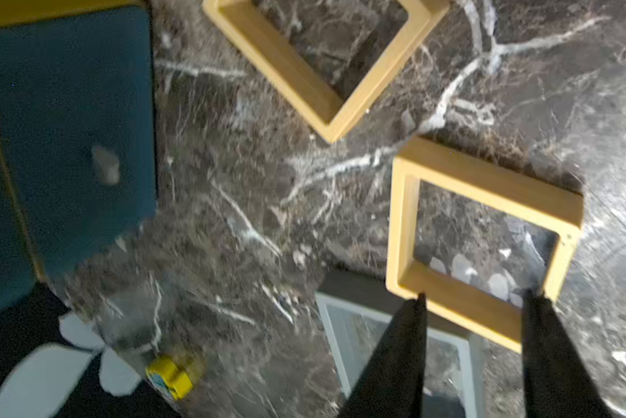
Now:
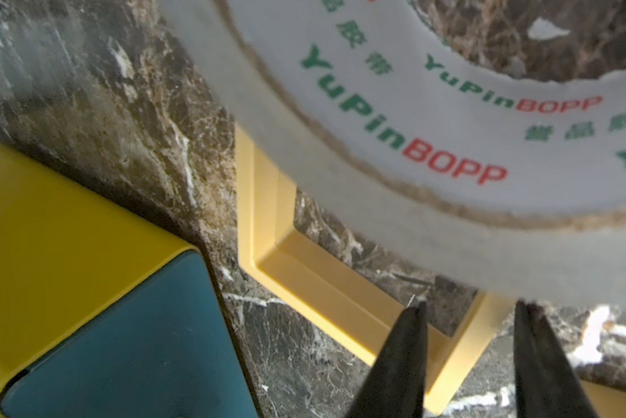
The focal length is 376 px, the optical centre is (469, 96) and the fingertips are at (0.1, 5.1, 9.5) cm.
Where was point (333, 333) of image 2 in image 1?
[272, 73]
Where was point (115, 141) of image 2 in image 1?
out of view
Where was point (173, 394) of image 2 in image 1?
[96, 122]
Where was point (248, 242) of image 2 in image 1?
out of view
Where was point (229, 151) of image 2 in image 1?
out of view
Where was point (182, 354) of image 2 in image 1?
[112, 89]
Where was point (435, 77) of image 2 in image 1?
out of view
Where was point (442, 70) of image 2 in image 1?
out of view
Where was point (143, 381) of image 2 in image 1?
[78, 93]
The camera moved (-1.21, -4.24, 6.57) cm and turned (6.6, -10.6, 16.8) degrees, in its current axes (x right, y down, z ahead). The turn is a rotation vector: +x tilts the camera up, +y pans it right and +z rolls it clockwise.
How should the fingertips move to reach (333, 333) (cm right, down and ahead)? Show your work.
Same point in image 1: (272, 73)
Lens distortion: small, but non-square pixels can throw off triangulation
Depth ≈ 13.4 cm
Right of the camera ≈ -4.9 cm
Down from the camera ≈ 7.9 cm
From the fingertips = (right, down, depth) - fingertips = (-4.9, 7.9, 13.4) - (0.1, 5.1, 9.5) = (-5.0, 2.8, 3.9) cm
If I closed now, would that point be between the fingertips? no
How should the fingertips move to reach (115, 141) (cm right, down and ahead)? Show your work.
Same point in image 1: out of view, so can't triangulate
Depth ≈ 19.0 cm
Right of the camera ≈ -18.0 cm
Down from the camera ≈ 2.1 cm
From the fingertips = (right, down, depth) - fingertips = (-18.0, 2.1, 19.0) - (0.1, 5.1, 9.5) = (-18.1, -3.0, 9.5) cm
If I closed now, would that point be between the fingertips? no
